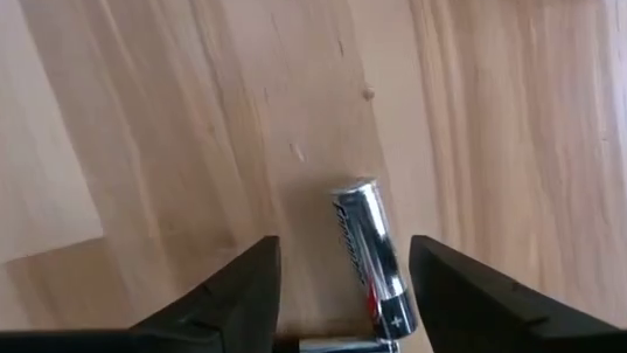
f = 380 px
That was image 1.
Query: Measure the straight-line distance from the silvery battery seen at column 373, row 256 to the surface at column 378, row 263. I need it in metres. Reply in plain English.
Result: Straight-line distance, the silvery battery seen at column 373, row 256 to the surface at column 378, row 263: 0.003 m.
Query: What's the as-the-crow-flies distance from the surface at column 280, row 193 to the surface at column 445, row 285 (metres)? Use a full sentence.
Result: The surface at column 280, row 193 and the surface at column 445, row 285 are 0.055 m apart.
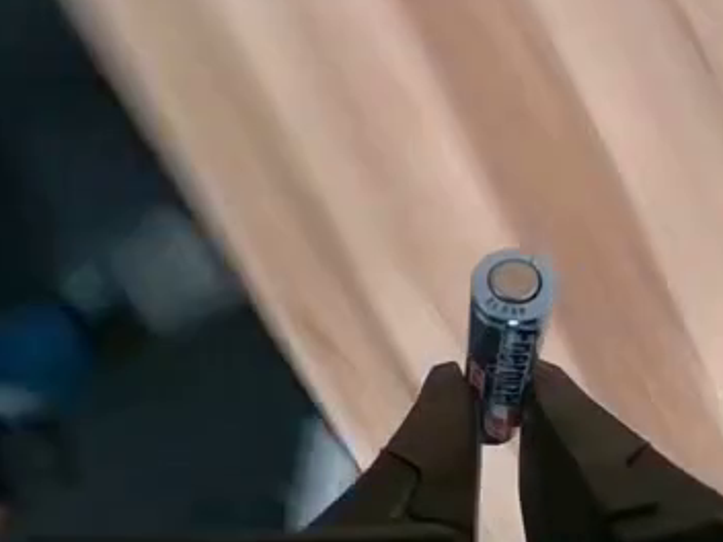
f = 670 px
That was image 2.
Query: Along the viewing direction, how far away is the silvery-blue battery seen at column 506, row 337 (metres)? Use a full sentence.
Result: The camera is separated from the silvery-blue battery seen at column 506, row 337 by 0.082 m.
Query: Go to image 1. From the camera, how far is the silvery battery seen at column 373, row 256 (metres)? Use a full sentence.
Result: The z-distance from the camera to the silvery battery seen at column 373, row 256 is 0.112 m.
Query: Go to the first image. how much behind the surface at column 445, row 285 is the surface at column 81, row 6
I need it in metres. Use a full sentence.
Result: The camera's distance to the surface at column 81, row 6 is greater than its distance to the surface at column 445, row 285 by 0.024 m.
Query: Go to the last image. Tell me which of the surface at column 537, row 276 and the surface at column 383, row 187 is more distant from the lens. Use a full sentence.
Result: Between the surface at column 383, row 187 and the surface at column 537, row 276, the one that lies farther from the camera is the surface at column 383, row 187.
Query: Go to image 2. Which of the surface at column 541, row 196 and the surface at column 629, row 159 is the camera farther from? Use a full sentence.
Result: When the surface at column 541, row 196 and the surface at column 629, row 159 are compared by camera distance, the farther is the surface at column 541, row 196.
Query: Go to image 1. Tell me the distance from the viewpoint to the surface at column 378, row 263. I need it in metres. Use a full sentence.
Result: The photo places the surface at column 378, row 263 at a depth of 0.113 m.
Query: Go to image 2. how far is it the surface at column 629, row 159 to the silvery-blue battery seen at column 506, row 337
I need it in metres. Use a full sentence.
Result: The distance from the surface at column 629, row 159 to the silvery-blue battery seen at column 506, row 337 is 0.106 m.
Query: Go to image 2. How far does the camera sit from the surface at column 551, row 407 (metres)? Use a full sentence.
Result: The photo places the surface at column 551, row 407 at a depth of 0.084 m.
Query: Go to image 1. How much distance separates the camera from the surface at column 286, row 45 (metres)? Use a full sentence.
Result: Seen from the camera, the surface at column 286, row 45 lies at a depth of 0.111 m.
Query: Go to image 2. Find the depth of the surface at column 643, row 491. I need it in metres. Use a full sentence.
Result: Looking through the camera, the surface at column 643, row 491 is about 0.062 m away.
